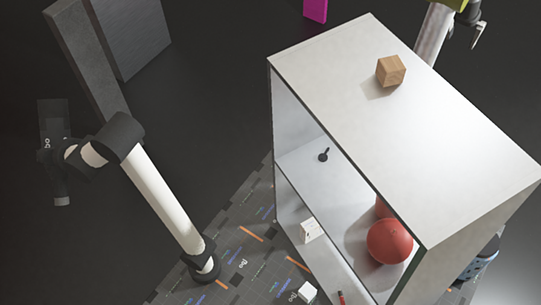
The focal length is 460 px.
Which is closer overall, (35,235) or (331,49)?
(331,49)

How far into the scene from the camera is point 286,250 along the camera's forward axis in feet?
3.914

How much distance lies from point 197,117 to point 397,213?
77.37 inches

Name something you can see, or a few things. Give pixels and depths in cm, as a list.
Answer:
- key (323, 155): 99.0 cm
- block (390, 70): 69.1 cm
- cube (307, 292): 109.7 cm

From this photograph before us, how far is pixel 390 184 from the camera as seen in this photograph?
2.025ft

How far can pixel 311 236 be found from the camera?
117.5 cm

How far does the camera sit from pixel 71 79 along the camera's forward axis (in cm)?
264.8

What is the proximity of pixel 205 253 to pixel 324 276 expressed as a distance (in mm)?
305

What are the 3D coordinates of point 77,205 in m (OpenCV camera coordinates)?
(-0.912, 0.250, 2.180)

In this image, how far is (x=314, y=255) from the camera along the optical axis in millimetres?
1171

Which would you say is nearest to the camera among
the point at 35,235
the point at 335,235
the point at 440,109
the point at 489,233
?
the point at 440,109

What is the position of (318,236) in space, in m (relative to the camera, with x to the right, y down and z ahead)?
(0.125, 0.218, 1.199)

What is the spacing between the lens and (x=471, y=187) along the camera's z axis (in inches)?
24.05

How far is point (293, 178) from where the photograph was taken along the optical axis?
3.164ft

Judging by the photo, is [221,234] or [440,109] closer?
[440,109]

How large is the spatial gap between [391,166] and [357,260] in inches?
11.41

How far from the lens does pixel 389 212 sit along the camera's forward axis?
0.864 m

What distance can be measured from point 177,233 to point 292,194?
325mm
